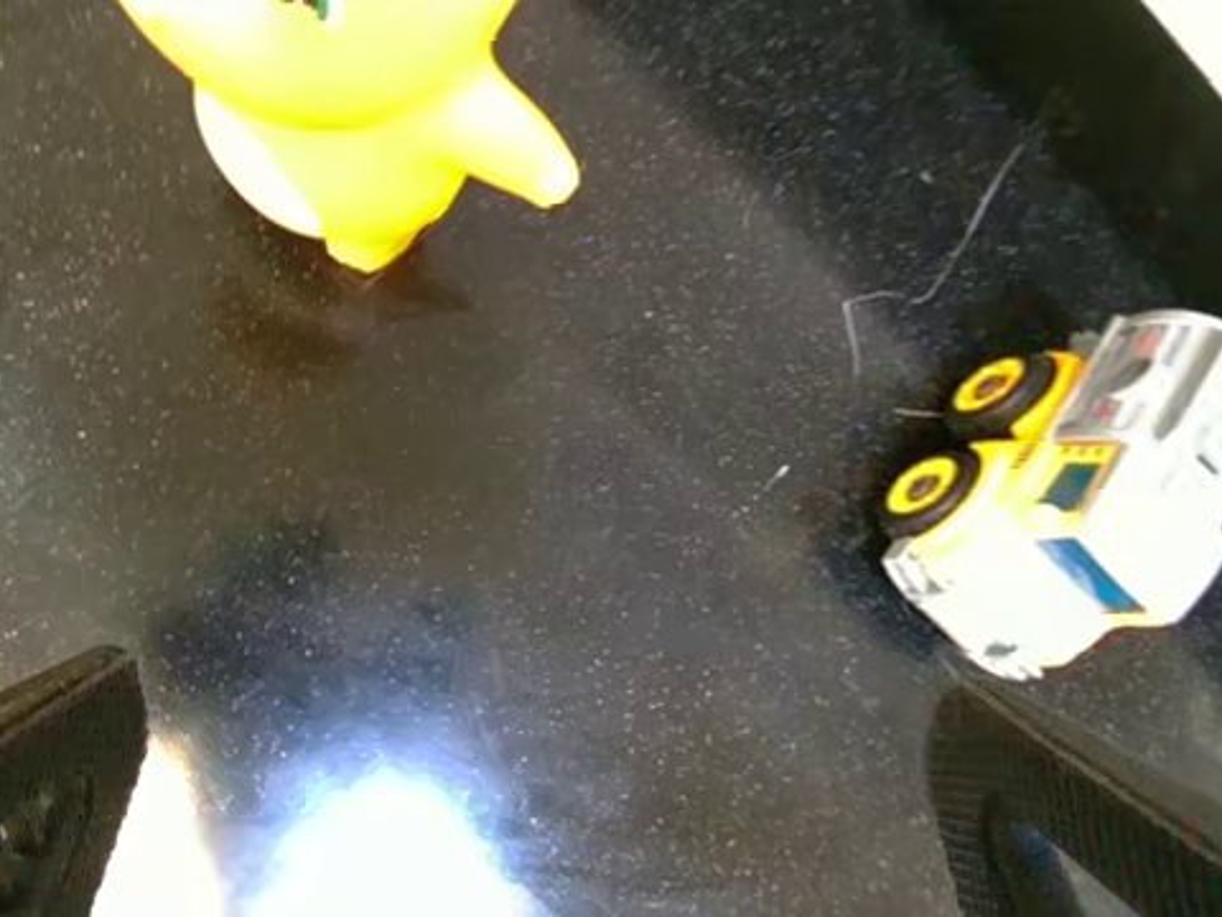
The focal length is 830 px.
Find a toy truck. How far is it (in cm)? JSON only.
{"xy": [1055, 523], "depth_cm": 20.8}
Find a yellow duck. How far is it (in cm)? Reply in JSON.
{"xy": [360, 105], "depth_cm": 12.5}
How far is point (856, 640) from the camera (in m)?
0.26
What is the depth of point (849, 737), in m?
0.25
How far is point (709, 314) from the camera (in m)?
0.25
